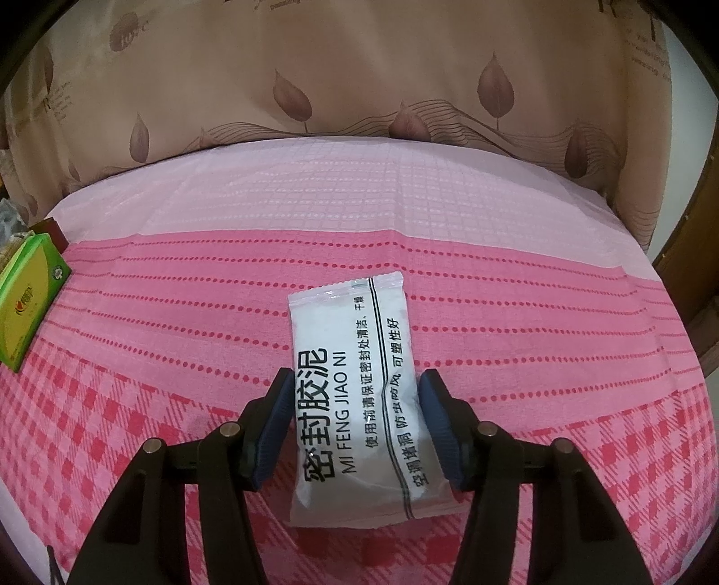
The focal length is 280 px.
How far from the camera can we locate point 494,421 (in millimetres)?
108

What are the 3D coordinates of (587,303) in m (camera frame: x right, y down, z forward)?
(0.169, 0.000, 0.154)

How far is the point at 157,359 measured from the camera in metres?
0.125

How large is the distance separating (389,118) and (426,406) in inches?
13.04

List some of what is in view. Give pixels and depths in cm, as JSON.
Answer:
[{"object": "white sealing-putty packet", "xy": [359, 386], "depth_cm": 10.6}]

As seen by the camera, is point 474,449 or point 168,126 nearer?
point 474,449

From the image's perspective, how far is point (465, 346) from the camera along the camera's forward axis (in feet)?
0.440

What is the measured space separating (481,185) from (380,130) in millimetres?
154

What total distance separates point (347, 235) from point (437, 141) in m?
0.236

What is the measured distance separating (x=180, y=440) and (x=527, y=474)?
0.462 feet

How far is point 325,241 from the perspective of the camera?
7.23 inches

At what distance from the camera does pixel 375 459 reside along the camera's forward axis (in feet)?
0.291

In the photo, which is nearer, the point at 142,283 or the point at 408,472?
the point at 408,472

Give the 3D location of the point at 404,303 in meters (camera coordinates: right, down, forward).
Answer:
(0.022, 0.000, 0.131)

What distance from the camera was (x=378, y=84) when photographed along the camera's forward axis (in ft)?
0.816

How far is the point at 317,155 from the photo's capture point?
0.277 meters

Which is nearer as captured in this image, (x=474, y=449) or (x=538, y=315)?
(x=474, y=449)

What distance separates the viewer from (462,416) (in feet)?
0.264
